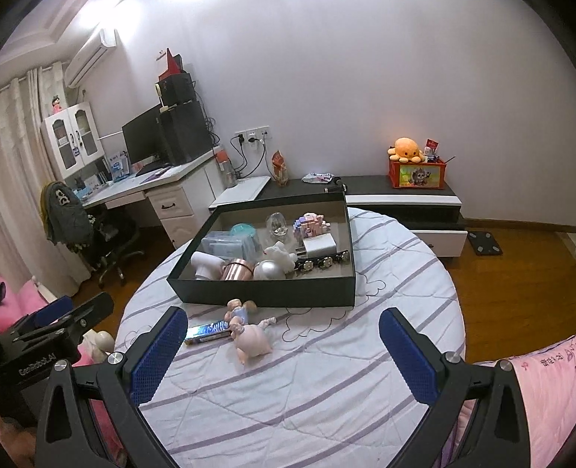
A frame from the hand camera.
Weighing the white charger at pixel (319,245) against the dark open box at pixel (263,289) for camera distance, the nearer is the dark open box.
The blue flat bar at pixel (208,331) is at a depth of 0.276 m.
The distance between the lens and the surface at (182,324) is 0.096 m.
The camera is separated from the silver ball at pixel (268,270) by 0.314 m.
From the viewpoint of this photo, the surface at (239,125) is 1.389 m away.
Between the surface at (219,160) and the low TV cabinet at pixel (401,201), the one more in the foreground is the low TV cabinet at pixel (401,201).
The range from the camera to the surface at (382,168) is 1.339 m.
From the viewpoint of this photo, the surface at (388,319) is 0.096 m away.
